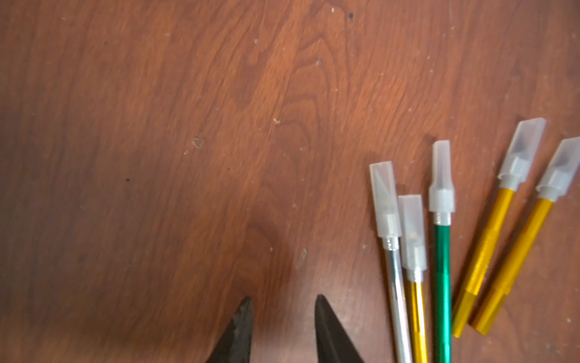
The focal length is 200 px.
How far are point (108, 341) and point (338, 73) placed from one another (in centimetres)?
18.8

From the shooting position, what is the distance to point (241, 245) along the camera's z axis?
113mm

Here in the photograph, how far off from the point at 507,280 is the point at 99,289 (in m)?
0.238

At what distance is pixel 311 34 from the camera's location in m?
0.125

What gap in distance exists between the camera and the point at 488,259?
12.9 cm

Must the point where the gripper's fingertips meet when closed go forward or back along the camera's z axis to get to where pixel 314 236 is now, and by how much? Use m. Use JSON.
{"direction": "forward", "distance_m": 0.025}

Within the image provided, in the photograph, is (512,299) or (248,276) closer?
(248,276)

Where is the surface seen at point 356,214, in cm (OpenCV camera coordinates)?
(4.3, 1.6, 12.5)

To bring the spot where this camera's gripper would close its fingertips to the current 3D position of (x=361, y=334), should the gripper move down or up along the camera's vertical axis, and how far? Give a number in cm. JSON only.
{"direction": "down", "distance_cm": 3.2}

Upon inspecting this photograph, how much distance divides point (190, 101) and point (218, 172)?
0.133ft

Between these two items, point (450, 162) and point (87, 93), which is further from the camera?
point (450, 162)

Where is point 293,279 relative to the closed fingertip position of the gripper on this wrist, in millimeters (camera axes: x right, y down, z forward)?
(5, -1, 22)

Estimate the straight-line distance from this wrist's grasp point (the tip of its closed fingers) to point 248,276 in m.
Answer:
0.027

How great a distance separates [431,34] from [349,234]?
138 mm

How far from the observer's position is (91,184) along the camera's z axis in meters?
0.106

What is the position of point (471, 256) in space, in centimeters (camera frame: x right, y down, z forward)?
(12.3, 4.3, 13.4)

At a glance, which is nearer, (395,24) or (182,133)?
(182,133)

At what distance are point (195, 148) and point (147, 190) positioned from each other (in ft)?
0.106

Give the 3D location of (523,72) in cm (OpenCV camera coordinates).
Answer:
(17.2, -7.8, 14.7)

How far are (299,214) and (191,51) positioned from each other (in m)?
0.107

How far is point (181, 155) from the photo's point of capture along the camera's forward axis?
0.112 m

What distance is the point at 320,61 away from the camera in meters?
0.125

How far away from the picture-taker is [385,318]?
0.124 metres

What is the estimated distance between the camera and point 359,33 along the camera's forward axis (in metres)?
0.130

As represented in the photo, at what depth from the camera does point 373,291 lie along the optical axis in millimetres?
124
